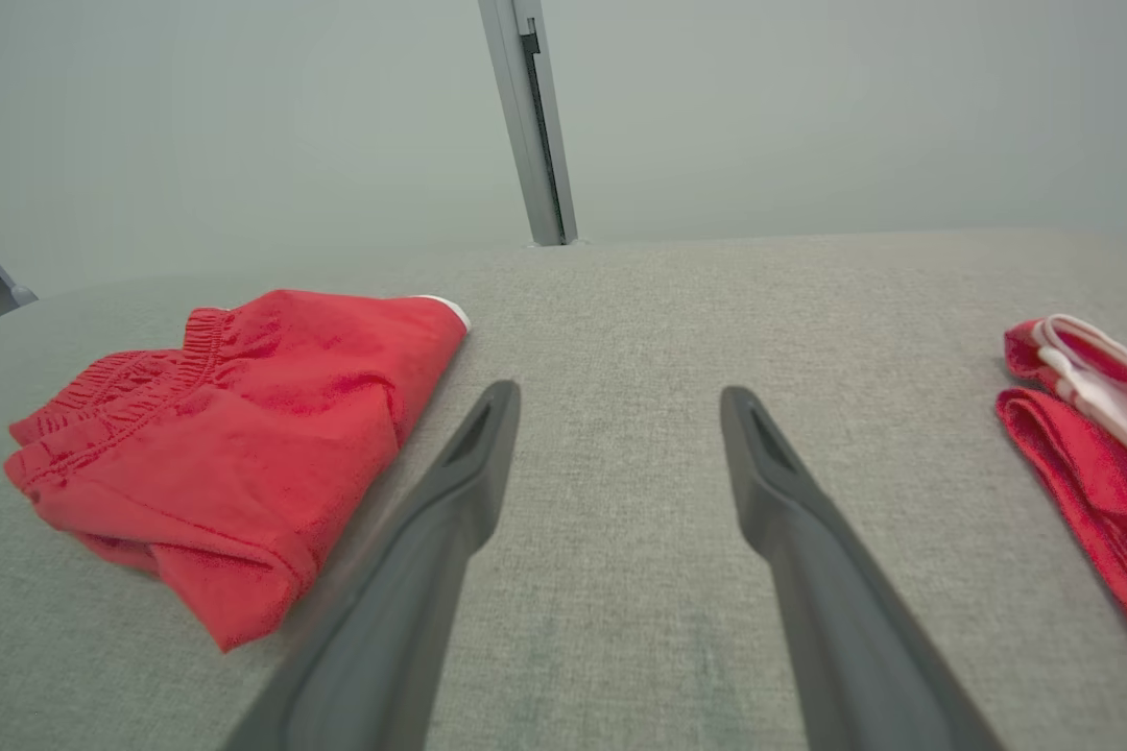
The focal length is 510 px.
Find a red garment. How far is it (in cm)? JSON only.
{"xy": [202, 457], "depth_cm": 16.6}
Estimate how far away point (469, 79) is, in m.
0.591
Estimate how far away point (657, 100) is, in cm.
57.7
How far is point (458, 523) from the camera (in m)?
0.079
